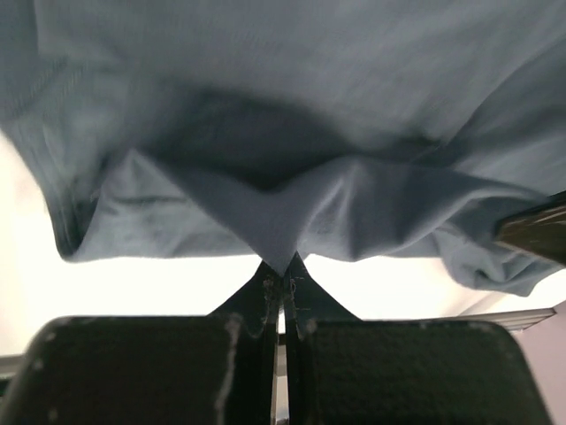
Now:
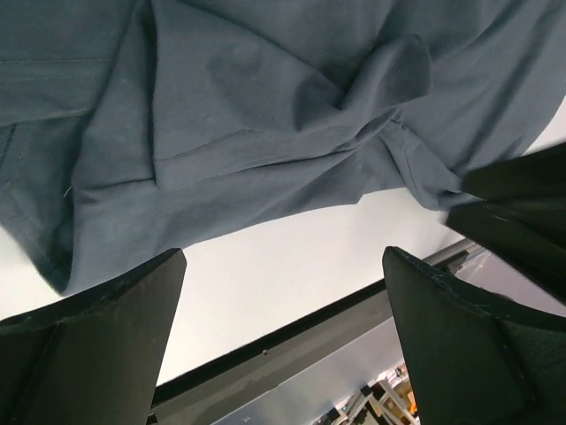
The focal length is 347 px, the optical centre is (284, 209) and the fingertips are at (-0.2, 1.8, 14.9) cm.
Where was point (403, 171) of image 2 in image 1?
[442, 249]
